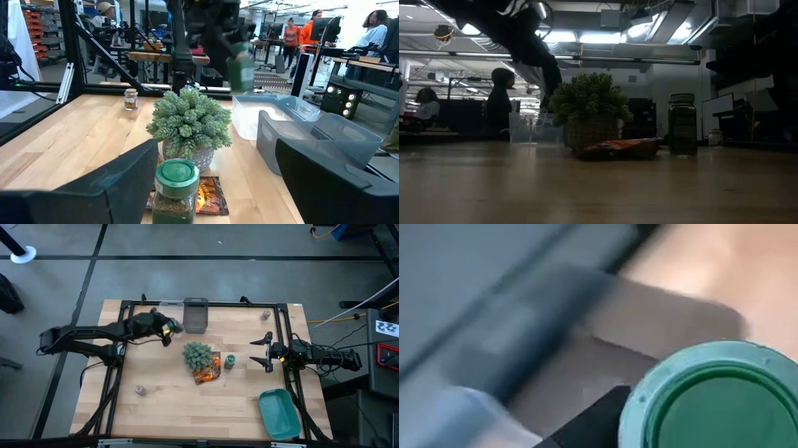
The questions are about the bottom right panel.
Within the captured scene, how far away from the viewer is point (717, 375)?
81 millimetres

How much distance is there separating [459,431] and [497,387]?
60 millimetres

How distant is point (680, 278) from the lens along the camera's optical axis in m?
0.452

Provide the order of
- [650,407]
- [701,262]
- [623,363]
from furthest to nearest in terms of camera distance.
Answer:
1. [701,262]
2. [623,363]
3. [650,407]

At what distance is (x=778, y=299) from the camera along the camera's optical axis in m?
0.394

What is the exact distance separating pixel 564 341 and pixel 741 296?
18.6cm

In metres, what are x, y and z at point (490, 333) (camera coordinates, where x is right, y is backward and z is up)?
(-0.085, -0.353, 0.002)

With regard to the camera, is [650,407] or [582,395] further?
[582,395]

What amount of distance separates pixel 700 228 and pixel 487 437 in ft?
1.136

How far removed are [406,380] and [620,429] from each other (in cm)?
177.1

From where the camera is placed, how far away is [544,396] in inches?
14.99

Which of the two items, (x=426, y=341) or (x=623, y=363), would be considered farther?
(x=426, y=341)

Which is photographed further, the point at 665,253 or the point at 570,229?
the point at 570,229

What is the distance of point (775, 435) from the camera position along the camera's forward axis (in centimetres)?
7.4

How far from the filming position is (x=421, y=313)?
1.991m

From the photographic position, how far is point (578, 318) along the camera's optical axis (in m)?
0.423

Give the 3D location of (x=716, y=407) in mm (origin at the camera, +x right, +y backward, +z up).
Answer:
(23, -78, -14)

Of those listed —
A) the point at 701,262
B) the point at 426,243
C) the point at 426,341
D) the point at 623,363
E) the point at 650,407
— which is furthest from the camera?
the point at 426,243

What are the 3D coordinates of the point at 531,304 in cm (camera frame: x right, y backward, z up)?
(-5.7, -37.6, 2.7)

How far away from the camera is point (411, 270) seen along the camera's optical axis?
2.279 metres

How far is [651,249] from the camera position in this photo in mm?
502

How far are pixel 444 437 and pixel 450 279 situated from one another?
6.429 ft

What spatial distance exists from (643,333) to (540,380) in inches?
4.10
